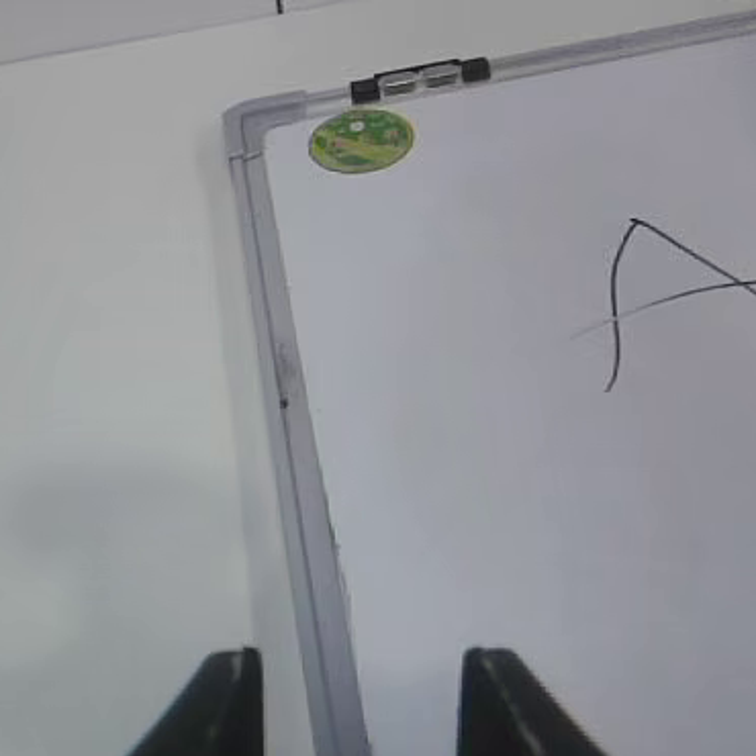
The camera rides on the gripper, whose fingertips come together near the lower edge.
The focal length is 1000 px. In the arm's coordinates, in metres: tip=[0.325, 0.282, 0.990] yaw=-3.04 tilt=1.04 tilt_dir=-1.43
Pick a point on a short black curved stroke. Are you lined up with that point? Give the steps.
Short black curved stroke: pixel (638, 223)
Where the gripper would land if lowered straight down: below the image
Gap right in the image ≈ 0.127 m
Gap up in the image ≈ 0.362 m
Image right, in the arm's axes = (cos(yaw), sin(yaw)) = (cos(-3.04), sin(-3.04)) = (-0.995, -0.101)
Image up, in the arm's axes = (-sin(yaw), cos(yaw)) = (0.101, -0.995)
Move = gap right · image right + gap up · image up = 0.127 · (-0.995, -0.101) + 0.362 · (0.101, -0.995) = (-0.090, -0.373) m
New position = tip + move = (0.325, 0.282) + (-0.090, -0.373) = (0.235, -0.091) m
Length of the move = √((-0.090)² + (-0.373)²) = 0.384 m
Lined up (within 0.02 m)? 0.384 ≥ 0.02, so no
